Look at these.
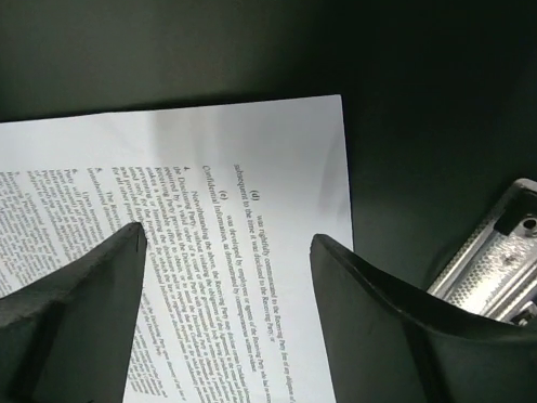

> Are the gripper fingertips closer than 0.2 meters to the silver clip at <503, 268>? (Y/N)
Y
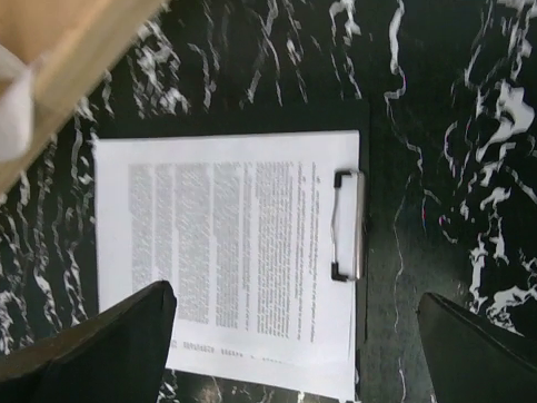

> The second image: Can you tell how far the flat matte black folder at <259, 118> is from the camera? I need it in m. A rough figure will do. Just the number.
0.40
